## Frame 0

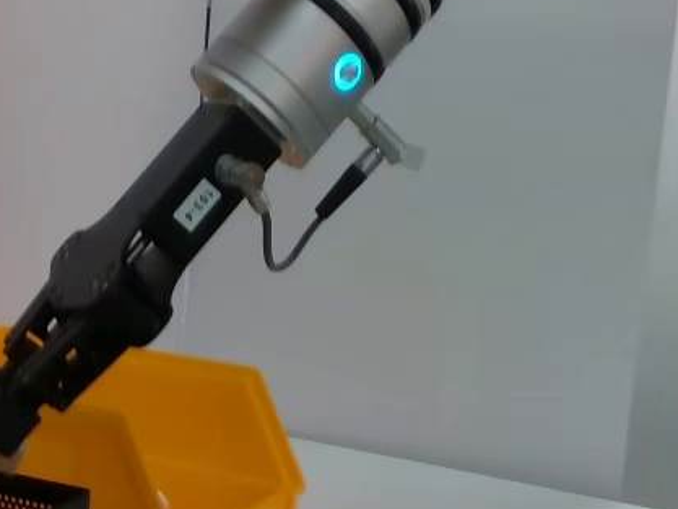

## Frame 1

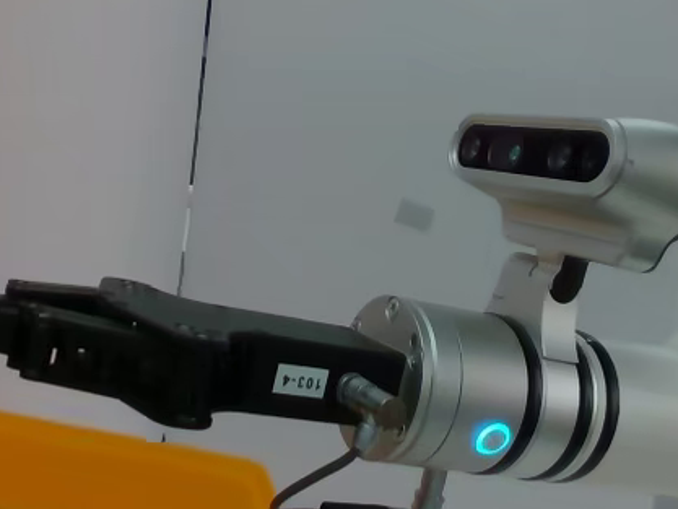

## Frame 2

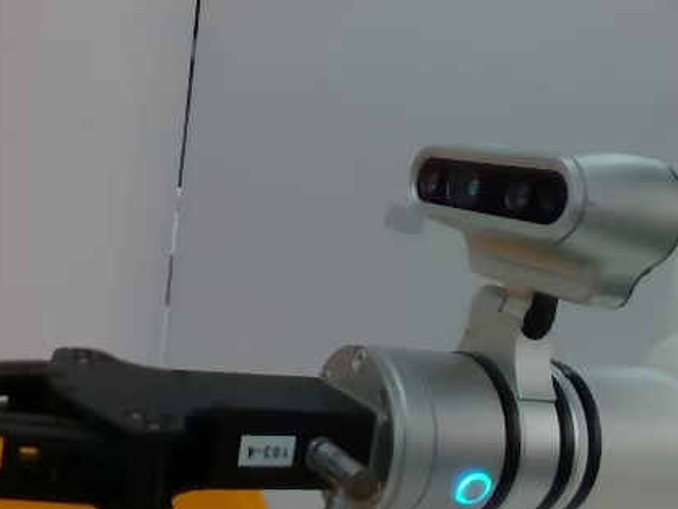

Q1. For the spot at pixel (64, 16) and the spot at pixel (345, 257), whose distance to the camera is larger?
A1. The spot at pixel (345, 257).

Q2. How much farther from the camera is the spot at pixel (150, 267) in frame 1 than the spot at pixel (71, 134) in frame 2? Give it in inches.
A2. 4.8 inches.

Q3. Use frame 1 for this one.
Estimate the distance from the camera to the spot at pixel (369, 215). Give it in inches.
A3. 32.1 inches.

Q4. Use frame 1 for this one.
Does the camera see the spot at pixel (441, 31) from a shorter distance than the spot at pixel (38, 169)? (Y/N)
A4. N.

